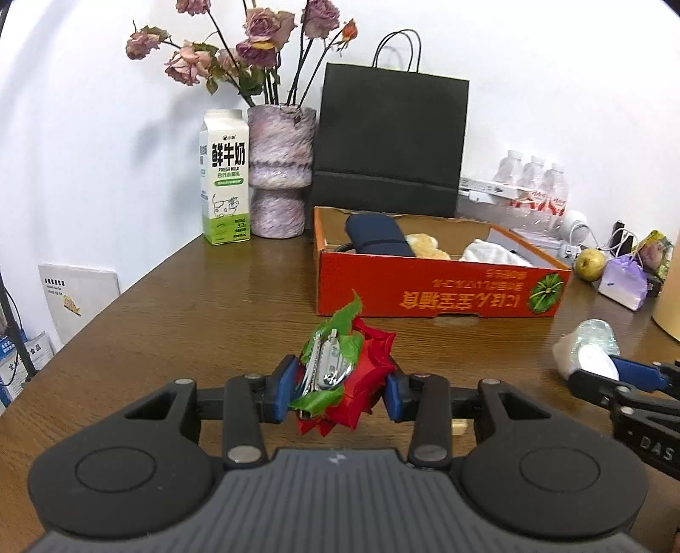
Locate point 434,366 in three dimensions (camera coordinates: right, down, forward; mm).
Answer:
(85, 74, 266)

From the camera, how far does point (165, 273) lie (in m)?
0.402

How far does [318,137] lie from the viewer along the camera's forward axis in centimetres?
50.0

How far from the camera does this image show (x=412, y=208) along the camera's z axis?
53.6 centimetres

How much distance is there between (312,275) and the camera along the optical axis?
1.402 feet

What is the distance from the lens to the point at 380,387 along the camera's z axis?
0.410ft

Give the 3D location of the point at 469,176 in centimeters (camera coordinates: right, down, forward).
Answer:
(28.5, -23.1, 61.7)

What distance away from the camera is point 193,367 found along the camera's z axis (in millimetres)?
238

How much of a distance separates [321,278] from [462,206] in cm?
36.9

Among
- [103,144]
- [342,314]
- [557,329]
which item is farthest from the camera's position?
[103,144]

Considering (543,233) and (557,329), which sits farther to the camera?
(543,233)

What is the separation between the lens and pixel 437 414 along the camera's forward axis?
0.077 meters

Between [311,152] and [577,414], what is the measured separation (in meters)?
0.542

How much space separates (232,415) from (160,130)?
0.750 meters

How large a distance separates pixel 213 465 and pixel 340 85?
55.6 cm

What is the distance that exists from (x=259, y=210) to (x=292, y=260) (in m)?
0.146

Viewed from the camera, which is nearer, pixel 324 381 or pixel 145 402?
pixel 145 402

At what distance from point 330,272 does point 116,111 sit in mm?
734

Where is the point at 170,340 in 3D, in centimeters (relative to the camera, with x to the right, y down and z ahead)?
(-15.9, 5.4, 26.8)

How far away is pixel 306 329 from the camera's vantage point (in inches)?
12.15

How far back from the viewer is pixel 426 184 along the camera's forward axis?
1.704ft

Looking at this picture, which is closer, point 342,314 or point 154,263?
point 342,314

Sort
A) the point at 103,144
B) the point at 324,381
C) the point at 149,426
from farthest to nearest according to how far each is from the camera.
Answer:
the point at 103,144 > the point at 324,381 > the point at 149,426
